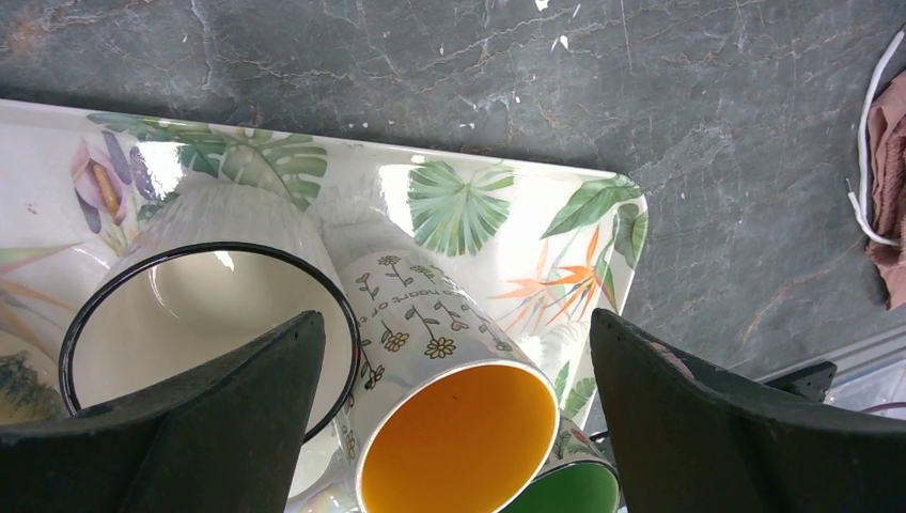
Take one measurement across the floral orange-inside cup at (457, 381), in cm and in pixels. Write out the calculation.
Physical size ≈ 7.3 cm
Edges: (357, 381), (548, 381)
Size in pixels = 548 - 357 = 191 px
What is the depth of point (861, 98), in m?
0.39
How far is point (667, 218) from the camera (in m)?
0.35
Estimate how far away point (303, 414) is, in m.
0.13
